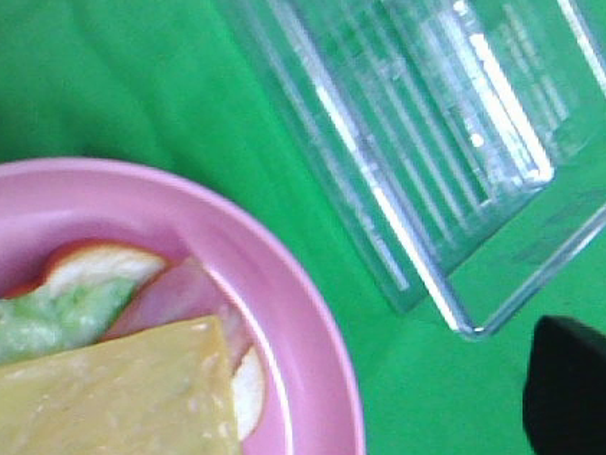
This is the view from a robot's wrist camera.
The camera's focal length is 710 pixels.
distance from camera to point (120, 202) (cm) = 24
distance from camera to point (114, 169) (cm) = 23
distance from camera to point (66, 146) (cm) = 25
